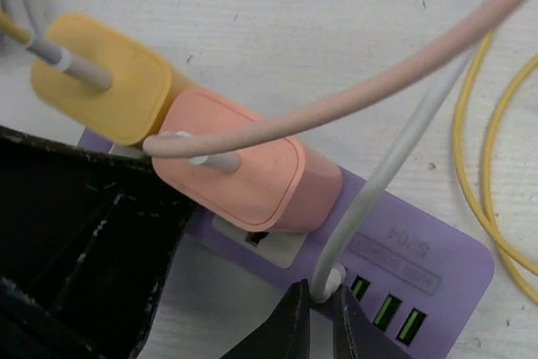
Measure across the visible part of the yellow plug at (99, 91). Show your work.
True span: about 2.7 cm
Opposite edges: (81, 123), (131, 39)
Span in pixels = sqrt((131 - 81)^2 + (123 - 39)^2) = 98 px
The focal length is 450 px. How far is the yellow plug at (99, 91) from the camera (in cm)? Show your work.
Distance from the camera = focal length * true span / span in pixels = 450 * 2.7 / 98 = 12.4 cm
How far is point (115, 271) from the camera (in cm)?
11.7
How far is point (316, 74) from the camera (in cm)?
18.7
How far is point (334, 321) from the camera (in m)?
0.118
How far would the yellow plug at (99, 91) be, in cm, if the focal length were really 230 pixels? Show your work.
Distance from the camera = focal length * true span / span in pixels = 230 * 2.7 / 98 = 6.3 cm
